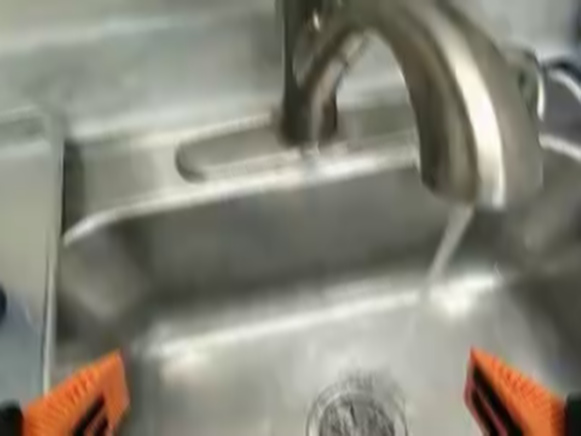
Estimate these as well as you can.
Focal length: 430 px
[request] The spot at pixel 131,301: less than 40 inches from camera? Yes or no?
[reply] yes
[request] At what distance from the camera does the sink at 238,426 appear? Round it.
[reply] 19 inches
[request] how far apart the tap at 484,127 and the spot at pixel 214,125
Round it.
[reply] 13 inches
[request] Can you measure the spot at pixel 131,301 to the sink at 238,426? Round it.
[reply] 7 inches
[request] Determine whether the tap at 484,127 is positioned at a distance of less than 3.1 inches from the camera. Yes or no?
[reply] no
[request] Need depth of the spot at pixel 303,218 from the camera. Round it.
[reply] 18 inches
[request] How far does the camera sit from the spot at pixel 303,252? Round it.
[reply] 19 inches
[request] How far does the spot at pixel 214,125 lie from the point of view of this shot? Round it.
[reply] 18 inches
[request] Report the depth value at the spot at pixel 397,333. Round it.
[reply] 22 inches
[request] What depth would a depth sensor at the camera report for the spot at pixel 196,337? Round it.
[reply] 21 inches
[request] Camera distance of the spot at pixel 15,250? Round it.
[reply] 15 inches
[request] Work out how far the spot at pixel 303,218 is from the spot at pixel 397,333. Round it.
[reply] 8 inches
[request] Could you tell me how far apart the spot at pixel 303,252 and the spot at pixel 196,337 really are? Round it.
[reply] 7 inches
